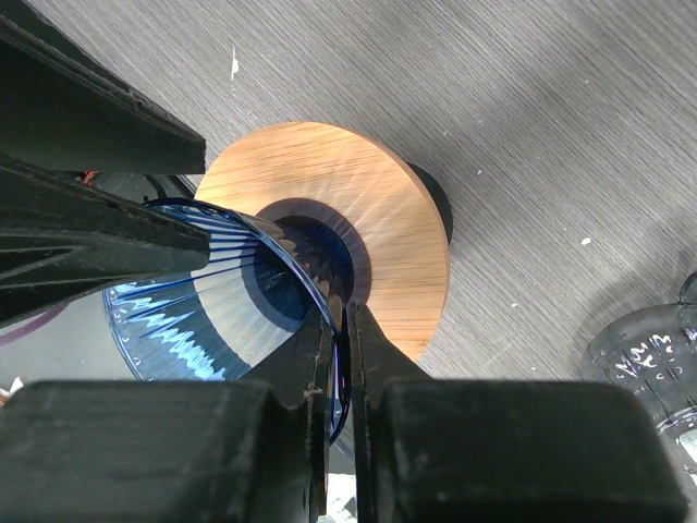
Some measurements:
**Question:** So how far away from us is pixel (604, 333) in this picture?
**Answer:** 26.2 centimetres

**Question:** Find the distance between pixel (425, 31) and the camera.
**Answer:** 26.9 centimetres

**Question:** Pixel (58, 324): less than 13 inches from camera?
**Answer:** no

